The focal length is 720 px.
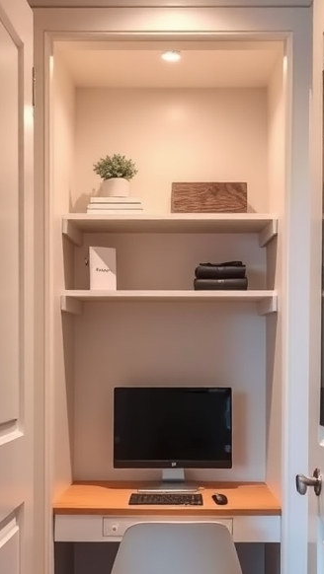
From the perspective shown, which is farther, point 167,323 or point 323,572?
point 167,323

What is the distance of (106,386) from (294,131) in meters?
1.29

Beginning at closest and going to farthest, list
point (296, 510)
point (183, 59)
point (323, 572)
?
point (323, 572) → point (296, 510) → point (183, 59)

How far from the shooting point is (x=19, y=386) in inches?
78.8

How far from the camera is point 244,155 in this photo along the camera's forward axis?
10.4 feet

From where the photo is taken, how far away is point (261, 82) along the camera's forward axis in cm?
313

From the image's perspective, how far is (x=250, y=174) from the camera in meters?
3.16

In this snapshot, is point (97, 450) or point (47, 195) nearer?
point (47, 195)

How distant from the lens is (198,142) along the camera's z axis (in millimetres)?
3196

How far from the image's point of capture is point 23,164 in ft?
6.86

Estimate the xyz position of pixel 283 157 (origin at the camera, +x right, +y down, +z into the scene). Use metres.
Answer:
(0.43, -0.46, 2.61)

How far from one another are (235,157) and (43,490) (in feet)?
5.37

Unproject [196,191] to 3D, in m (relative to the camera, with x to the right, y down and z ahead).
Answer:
(0.13, -0.37, 2.88)

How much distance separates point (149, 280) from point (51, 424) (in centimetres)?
88

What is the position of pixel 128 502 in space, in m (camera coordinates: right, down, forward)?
(-0.12, 0.79, 2.57)

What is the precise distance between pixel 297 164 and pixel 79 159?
1066 millimetres

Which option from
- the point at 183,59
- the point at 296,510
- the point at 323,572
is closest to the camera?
the point at 323,572

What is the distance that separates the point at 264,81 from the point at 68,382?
1.50m

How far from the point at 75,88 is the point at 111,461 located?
5.27 ft

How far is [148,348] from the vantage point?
3067mm

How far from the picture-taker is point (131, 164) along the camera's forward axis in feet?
9.68

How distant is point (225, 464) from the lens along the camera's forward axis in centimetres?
284

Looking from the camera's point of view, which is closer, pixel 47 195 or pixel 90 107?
pixel 47 195
